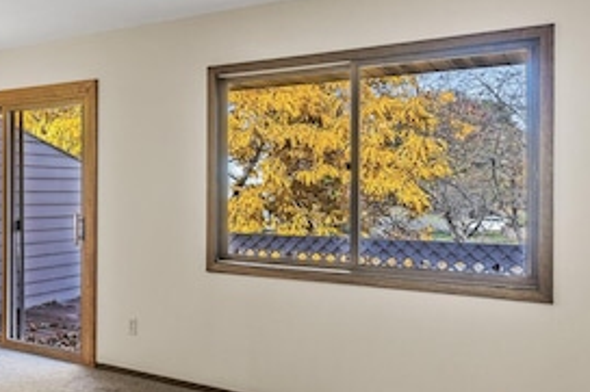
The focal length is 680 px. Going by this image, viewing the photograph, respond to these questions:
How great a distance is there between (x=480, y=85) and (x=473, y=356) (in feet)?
4.60

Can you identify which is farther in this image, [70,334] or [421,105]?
[70,334]

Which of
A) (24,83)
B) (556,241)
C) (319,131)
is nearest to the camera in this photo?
(556,241)

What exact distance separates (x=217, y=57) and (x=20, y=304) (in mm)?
2741

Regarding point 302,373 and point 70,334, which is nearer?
point 302,373

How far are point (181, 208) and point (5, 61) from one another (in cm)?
213

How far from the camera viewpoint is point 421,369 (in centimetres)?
387

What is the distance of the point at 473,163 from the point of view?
12.7ft

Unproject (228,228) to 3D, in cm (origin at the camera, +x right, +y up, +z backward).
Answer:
(-45, -22, -450)

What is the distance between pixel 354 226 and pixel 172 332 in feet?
4.81

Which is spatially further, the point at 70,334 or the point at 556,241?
the point at 70,334

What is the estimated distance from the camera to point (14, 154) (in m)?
5.40

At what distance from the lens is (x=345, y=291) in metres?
4.07

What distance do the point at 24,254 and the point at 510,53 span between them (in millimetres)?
3913

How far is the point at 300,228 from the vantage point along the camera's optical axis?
14.2 ft

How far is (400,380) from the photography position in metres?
3.92

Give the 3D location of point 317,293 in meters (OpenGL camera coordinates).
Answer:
(0.11, -0.58, -4.13)

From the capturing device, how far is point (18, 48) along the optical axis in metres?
5.24

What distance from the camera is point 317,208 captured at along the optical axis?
4.27 m

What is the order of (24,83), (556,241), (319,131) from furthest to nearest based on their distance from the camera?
(24,83), (319,131), (556,241)

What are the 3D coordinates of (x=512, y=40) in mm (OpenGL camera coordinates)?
(1031, 766, -3722)

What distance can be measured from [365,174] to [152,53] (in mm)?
1711

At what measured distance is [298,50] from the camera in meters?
4.23
